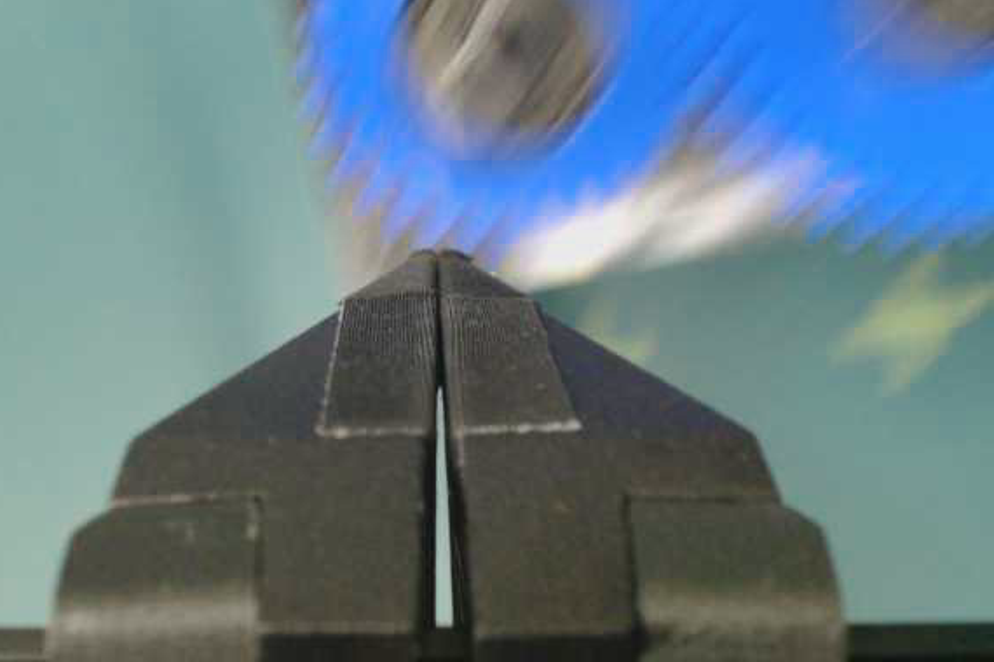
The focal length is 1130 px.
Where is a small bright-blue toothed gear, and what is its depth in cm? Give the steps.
Location: (489, 195)
Edges: (307, 38), (715, 38)
Span in pixels = 715 - 307 = 408 px
Physical span: about 6.7 cm
Distance from the camera = focal length * physical span / span in pixels = 1130 * 6.7 / 408 = 18.6 cm
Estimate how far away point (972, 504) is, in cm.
26.9
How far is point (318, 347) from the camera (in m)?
0.11
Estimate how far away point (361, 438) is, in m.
0.09
